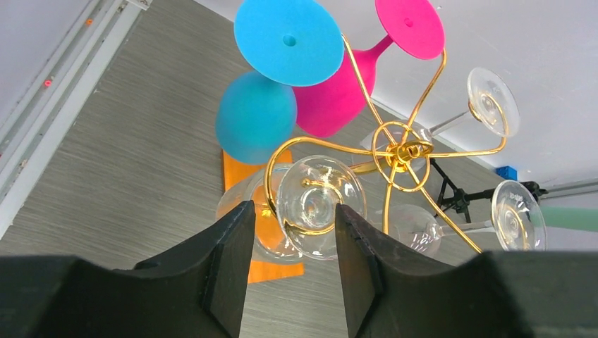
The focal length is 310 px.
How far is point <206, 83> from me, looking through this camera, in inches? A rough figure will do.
approximately 21 inches
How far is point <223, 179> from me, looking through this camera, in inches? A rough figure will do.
approximately 19 inches
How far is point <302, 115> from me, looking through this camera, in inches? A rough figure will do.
approximately 13 inches
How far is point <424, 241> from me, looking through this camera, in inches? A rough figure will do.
approximately 12 inches
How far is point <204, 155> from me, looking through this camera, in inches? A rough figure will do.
approximately 19 inches
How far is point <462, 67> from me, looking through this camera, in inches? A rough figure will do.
approximately 23 inches
